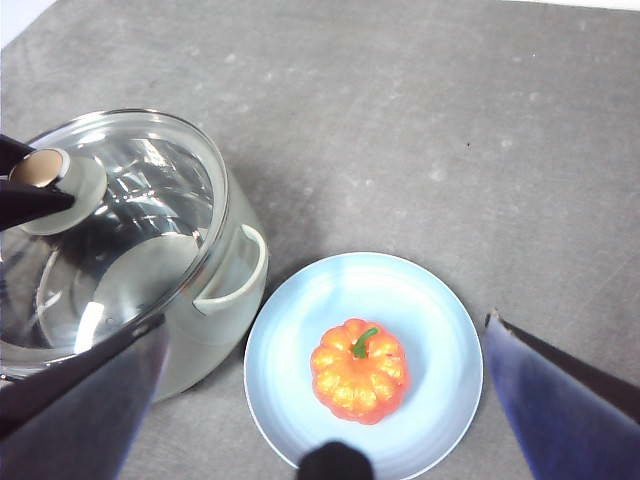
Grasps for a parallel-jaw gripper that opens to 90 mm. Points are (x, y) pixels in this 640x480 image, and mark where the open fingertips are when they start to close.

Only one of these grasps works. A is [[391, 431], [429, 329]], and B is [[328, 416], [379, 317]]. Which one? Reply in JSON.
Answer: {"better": "B", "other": "slips"}

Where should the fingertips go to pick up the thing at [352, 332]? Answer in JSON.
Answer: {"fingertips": [[328, 418], [388, 321]]}

